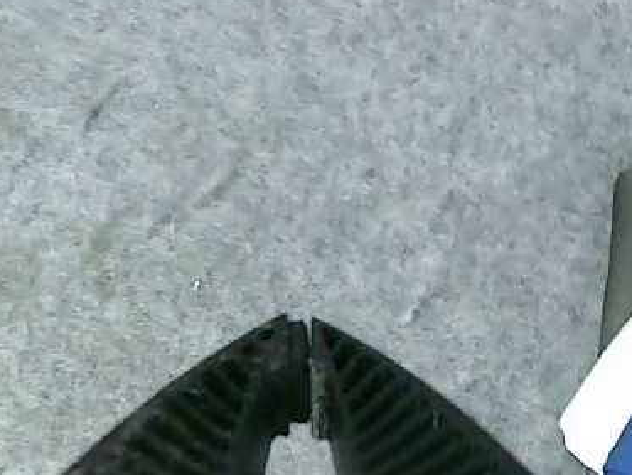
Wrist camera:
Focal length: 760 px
Question: I want to know how far the point at <342, 128> is from the camera. I need it in centimetres.
Answer: 26.3 centimeters

Question: How far into the scene is the point at <248, 302>, counting from the camera? I need it in centimetres.
Answer: 27.0 centimeters

Question: If you measured straight from the point at <59, 238> to the point at <514, 268> with a ruler, what would you get? I need it in centimetres.
Answer: 15.9 centimeters

Question: camera to the point at <514, 268> distance pls
I need it in centimetres.
Answer: 26.7 centimeters

Question: Taking depth into account, what's the distance between the point at <342, 128> and the point at <248, 302>? I need it in centimetres.
Answer: 6.9 centimeters

